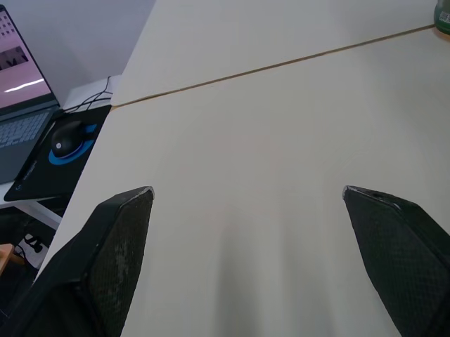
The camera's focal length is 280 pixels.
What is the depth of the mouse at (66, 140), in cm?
58.3
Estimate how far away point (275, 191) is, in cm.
18.0
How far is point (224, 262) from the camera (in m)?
0.16
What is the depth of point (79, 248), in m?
0.06
